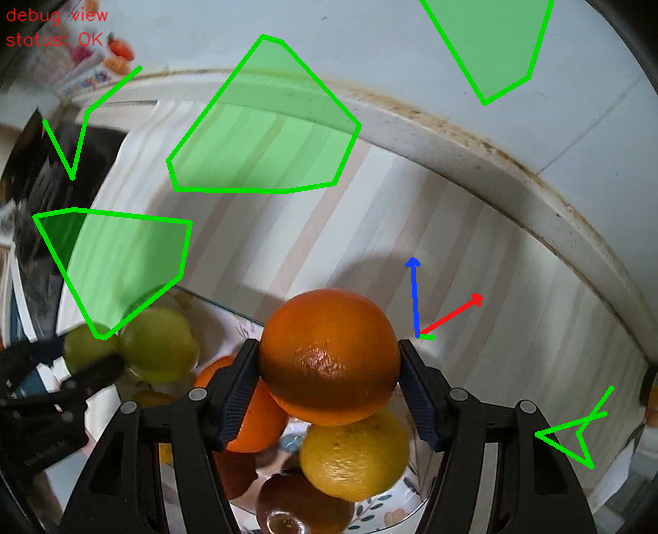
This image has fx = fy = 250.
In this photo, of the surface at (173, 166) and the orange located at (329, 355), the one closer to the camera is the orange located at (329, 355).
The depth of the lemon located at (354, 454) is 10.0 cm.
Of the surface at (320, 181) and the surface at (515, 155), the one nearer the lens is the surface at (515, 155).
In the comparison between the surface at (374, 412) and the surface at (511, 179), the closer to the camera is the surface at (374, 412).
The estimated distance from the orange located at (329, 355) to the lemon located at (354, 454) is 6.0 cm.
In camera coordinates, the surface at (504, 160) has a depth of 12.5 cm.
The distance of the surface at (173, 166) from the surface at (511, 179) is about 29.4 cm.
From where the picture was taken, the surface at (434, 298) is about 16.5 cm away.
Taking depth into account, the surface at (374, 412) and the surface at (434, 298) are 10.0 cm apart.
